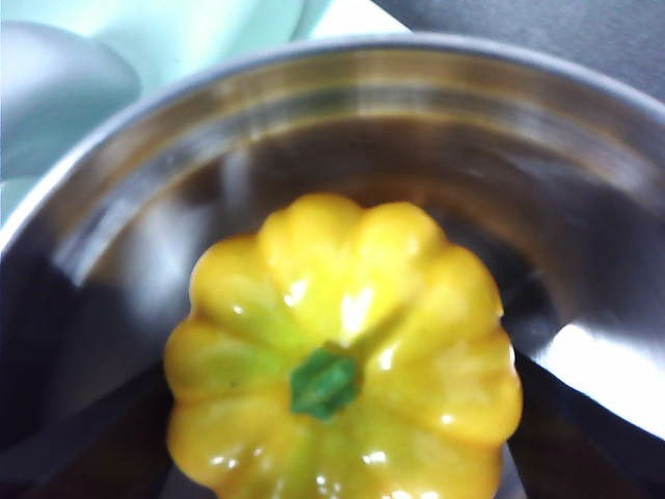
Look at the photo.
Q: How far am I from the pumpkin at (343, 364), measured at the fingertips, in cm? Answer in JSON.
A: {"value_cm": 4.2}
